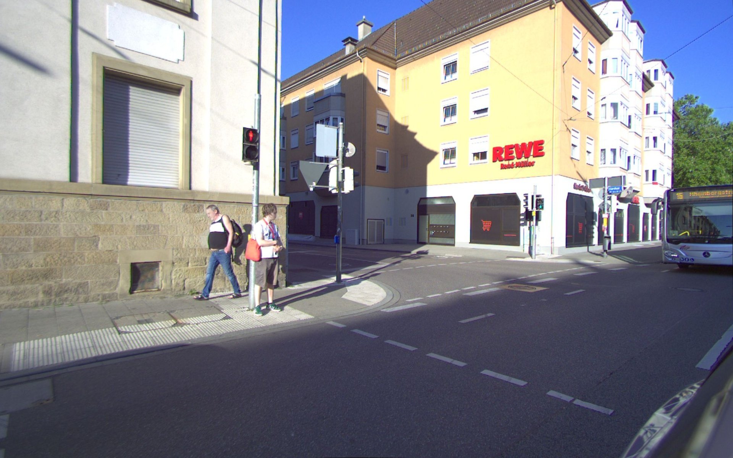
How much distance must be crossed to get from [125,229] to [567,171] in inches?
814

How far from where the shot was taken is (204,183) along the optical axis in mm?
7609

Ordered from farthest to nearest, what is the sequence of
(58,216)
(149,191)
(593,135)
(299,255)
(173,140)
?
1. (593,135)
2. (299,255)
3. (173,140)
4. (149,191)
5. (58,216)

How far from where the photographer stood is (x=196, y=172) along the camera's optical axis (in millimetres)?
7509

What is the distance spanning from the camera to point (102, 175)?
6635 millimetres

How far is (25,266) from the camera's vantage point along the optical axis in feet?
18.9

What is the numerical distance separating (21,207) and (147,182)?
73.1 inches

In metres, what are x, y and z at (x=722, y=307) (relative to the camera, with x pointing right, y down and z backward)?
(6.60, 1.46, -6.93)

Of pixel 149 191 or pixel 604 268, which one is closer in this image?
pixel 149 191

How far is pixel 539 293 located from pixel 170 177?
8.07 metres

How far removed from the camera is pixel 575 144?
70.3ft

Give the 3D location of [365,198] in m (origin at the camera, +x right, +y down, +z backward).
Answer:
(0.27, -1.80, -26.77)

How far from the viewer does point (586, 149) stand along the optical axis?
73.7 feet

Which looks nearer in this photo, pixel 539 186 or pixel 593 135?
pixel 539 186

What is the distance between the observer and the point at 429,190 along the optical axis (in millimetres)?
26240

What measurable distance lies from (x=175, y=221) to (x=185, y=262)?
783mm

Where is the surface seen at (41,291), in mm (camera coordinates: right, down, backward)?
(-4973, 993, -5889)

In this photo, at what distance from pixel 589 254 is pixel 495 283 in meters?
12.6

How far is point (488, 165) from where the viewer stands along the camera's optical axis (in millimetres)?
22820

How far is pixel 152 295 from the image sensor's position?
6875 millimetres

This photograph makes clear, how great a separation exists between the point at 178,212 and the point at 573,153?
68.1 ft

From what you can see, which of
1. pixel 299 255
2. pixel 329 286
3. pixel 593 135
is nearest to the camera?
pixel 329 286

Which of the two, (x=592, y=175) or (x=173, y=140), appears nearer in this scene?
(x=173, y=140)
